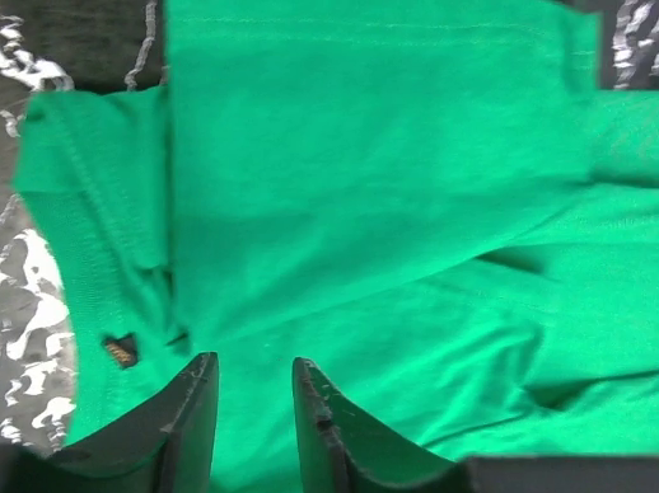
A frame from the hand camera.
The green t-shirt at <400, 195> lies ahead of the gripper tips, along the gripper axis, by 9.3 cm.
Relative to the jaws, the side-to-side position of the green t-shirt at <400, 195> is 6.1 cm to the right.
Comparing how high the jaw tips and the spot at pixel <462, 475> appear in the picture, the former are higher.
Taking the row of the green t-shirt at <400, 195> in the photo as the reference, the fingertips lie below it.
